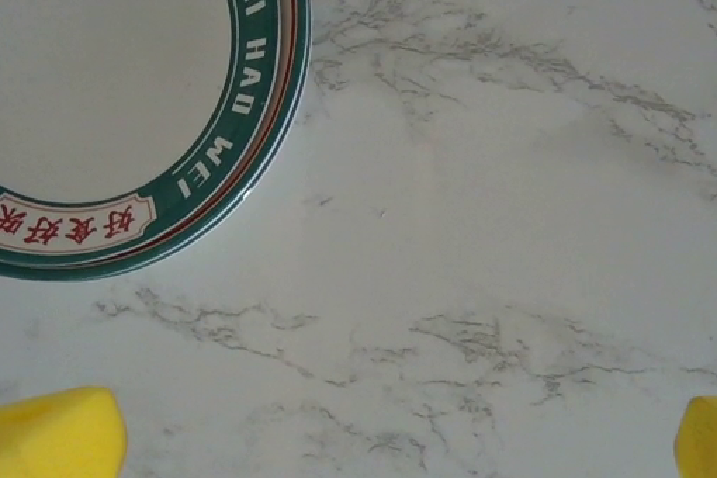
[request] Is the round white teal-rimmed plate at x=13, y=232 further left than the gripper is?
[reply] Yes.
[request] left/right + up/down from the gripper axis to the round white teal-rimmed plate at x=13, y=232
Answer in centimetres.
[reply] Left by 15.4 cm, down by 2.7 cm.
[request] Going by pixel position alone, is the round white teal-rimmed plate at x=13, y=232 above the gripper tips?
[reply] Yes.
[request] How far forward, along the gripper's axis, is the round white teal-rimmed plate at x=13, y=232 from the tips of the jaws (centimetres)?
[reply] Roughly 11.9 cm.
